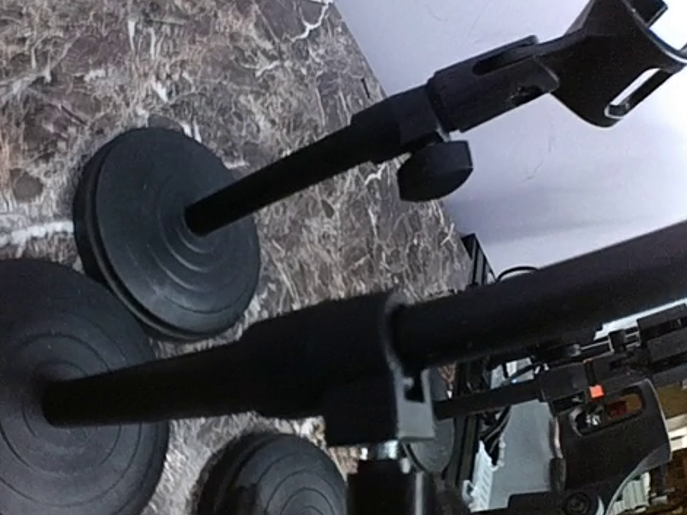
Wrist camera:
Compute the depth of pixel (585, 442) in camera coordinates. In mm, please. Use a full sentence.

The camera sees pixel (585, 442) at a depth of 179 millimetres.

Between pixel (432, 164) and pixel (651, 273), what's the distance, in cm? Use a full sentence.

distance from pixel (432, 164) to pixel (651, 273) is roughly 9.7 centimetres

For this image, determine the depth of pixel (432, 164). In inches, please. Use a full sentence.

From where the picture was taken, pixel (432, 164) is about 6.3 inches away.

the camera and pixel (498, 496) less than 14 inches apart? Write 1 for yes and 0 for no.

0

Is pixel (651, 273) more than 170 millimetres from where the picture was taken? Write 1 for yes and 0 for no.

0

